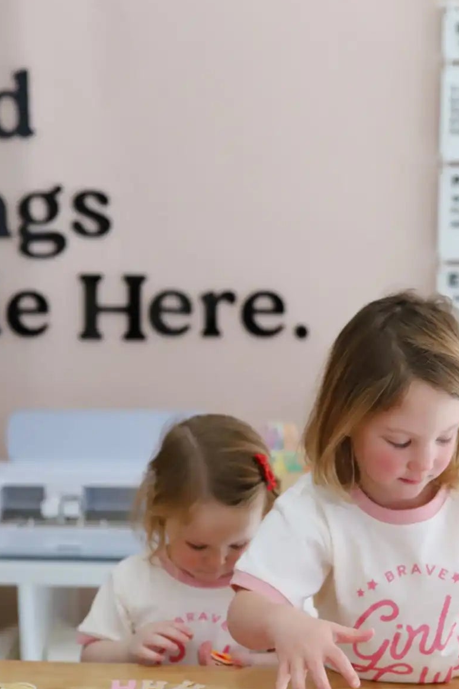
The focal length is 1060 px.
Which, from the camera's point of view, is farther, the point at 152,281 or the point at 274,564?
the point at 152,281

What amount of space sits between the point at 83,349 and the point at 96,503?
51 cm

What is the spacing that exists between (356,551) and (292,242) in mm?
1527

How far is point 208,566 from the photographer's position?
4.75 ft

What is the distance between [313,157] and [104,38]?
1.90 feet

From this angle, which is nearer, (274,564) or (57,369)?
(274,564)

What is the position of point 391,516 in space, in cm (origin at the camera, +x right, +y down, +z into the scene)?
(18, 19, 118)

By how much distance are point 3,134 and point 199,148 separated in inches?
19.2

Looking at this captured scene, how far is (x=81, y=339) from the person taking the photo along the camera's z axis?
2.69m

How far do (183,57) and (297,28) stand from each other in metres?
0.28

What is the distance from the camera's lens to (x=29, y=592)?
7.48ft

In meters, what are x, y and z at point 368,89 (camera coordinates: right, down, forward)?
(0.33, -0.61, 2.58)

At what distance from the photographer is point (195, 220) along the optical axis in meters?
2.65

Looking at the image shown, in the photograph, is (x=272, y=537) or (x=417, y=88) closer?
(x=272, y=537)

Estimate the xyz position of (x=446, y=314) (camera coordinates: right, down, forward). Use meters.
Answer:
(0.24, -0.03, 1.17)

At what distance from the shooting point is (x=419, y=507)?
1.18 metres

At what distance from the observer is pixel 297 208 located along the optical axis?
2.62 meters

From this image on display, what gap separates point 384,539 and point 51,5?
6.23 feet

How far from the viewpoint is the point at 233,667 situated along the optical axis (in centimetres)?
117

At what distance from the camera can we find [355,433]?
1.13 metres

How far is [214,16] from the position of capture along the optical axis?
8.55 ft
